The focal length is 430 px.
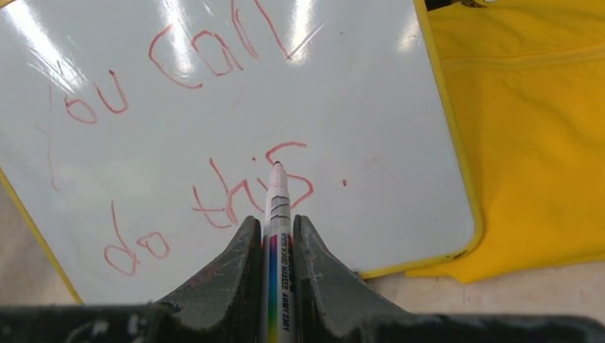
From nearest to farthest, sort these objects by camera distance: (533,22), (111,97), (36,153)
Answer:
1. (111,97)
2. (36,153)
3. (533,22)

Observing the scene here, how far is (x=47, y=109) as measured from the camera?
0.310 meters

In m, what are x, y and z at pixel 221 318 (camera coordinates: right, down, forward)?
(-0.012, 0.022, 0.063)

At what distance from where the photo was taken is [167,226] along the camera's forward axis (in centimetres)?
33.3

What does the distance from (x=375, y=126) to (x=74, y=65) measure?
0.214 meters

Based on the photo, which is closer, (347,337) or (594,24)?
(347,337)

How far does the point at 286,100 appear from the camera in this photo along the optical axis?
28.0 cm

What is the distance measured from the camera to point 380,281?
13.32 inches

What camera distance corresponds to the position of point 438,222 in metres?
0.298

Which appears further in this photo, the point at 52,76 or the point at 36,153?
the point at 36,153

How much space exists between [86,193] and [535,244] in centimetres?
33.1

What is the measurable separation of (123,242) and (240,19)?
8.04 inches

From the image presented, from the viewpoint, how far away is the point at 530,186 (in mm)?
293

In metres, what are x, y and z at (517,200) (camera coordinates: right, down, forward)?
(0.146, 0.020, 0.292)

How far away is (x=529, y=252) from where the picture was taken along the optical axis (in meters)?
0.286

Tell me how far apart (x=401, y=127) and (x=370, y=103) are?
2.5 cm

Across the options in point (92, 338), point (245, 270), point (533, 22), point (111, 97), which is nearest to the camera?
point (92, 338)

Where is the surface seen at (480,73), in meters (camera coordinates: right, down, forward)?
(0.138, -0.076, 0.331)

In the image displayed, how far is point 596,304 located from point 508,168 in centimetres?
10.4

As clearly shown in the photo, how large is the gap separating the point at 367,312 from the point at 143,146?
272 millimetres

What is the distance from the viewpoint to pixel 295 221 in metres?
0.143

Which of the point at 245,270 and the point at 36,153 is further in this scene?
the point at 36,153

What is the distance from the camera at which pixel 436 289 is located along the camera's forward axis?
32.3 centimetres
